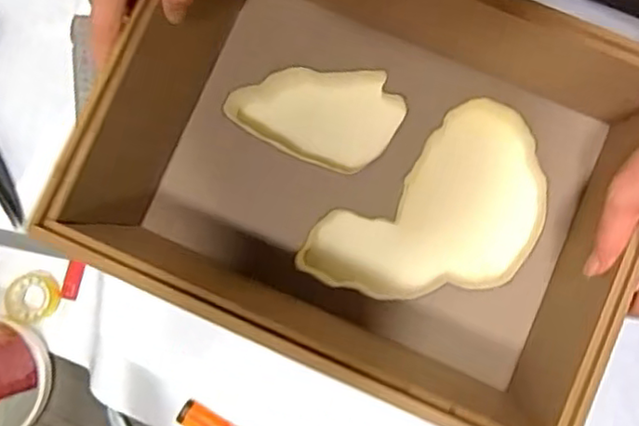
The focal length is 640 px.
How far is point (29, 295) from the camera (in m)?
0.58
